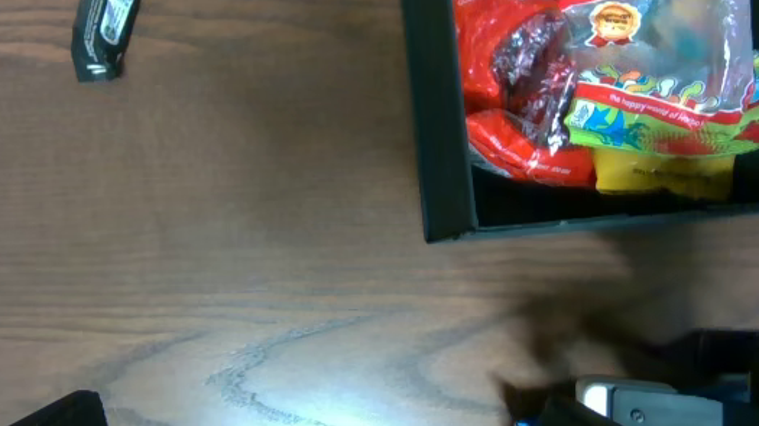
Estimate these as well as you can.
Sorting the image centre and the yellow packet @ (629, 172) by x descending, which comes first, the centre or the object?
The object
To guide a person at the camera from the Oreo packet @ (97, 35) to the yellow packet @ (629, 172), do I say go left or right?
Right
Should a planner that only sees the left half of the picture be able to grasp the Oreo packet @ (97, 35)?
Yes
